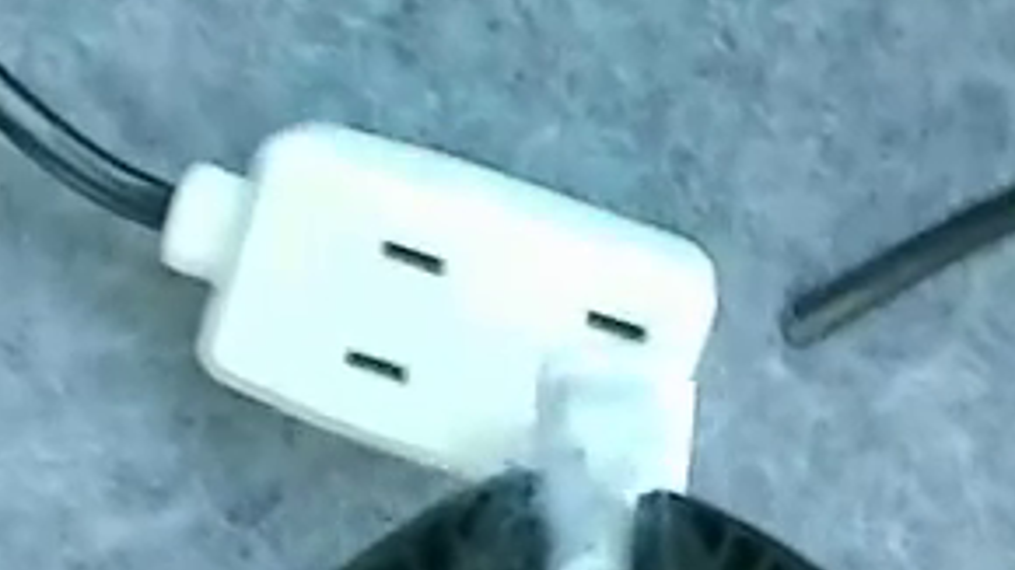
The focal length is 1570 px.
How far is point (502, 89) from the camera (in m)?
0.166
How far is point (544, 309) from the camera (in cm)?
14.7
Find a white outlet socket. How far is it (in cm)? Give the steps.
Pixel: (428, 302)
Endpoints: (392, 451), (492, 167)
Apparent size = √((492 − 392)² + (451 − 167)²) = 301 px
Physical size ≈ 2.9 cm
Depth = focal length × physical size ÷ apparent size = 1570 × 2.9 ÷ 301 = 15.1 cm
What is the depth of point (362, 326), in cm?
14.7
